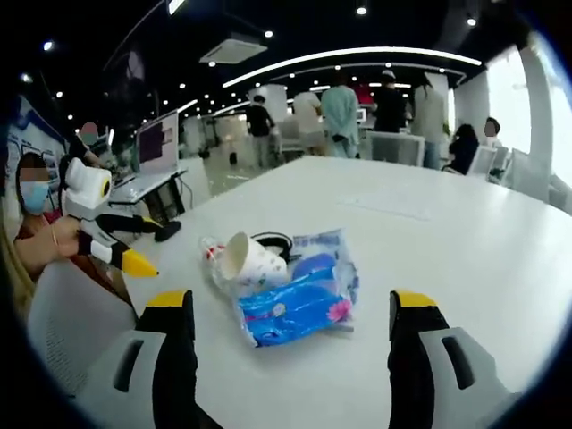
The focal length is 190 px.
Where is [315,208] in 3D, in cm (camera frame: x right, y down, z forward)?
(7.4, -0.7, 53.5)

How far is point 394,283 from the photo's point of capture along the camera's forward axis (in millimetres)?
261

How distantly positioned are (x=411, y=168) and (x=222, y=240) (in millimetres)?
936

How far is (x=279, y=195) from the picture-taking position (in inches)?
25.66

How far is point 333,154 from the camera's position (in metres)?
2.070

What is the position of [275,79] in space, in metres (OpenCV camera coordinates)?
(-0.421, -3.881, 4.618)

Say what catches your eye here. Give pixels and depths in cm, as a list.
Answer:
- cup (249,260): 22.6 cm

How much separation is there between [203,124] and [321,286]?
572.5 cm

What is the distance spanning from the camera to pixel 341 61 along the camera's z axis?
11.869 feet

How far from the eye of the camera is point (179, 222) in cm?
50.5

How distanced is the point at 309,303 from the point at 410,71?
5.776 m

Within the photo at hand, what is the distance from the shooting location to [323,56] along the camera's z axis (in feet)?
10.829

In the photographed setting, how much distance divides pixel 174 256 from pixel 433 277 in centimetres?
54.6

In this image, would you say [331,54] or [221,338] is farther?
[331,54]

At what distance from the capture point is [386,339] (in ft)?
0.591

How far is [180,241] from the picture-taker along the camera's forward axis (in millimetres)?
442

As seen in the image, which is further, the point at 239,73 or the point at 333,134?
the point at 239,73

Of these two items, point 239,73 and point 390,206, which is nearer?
point 390,206
